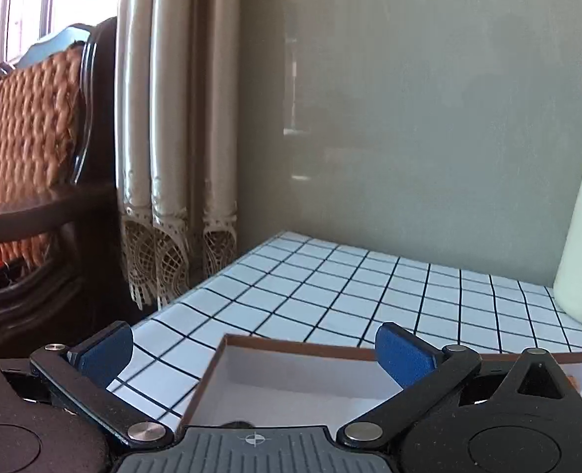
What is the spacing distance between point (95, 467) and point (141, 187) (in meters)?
0.546

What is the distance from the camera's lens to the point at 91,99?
0.567m

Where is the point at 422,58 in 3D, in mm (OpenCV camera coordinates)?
(196, -257, 471)

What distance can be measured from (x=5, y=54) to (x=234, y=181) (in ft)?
5.096

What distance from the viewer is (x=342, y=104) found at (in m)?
0.539

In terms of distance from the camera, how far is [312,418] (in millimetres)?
234

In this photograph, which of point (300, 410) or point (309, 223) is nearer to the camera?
point (300, 410)

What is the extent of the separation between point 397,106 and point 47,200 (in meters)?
0.562

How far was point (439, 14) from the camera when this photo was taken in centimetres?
43.9

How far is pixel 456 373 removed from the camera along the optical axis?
83mm

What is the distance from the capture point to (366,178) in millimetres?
556

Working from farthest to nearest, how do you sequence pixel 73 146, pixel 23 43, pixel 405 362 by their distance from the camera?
pixel 23 43 > pixel 73 146 > pixel 405 362

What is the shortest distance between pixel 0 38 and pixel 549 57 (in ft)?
6.505

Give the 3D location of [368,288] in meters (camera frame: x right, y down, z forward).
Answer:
(0.093, 0.062, 0.436)

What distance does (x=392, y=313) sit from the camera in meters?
0.383

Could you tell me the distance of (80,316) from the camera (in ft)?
1.978

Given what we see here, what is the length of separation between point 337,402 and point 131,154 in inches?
18.34

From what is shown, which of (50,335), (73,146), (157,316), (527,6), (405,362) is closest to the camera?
(405,362)

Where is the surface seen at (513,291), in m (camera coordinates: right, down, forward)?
(0.304, 0.074, 0.434)

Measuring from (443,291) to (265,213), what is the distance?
13.00 inches

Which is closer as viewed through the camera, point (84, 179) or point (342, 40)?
point (342, 40)

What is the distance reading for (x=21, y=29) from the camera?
1.185 meters
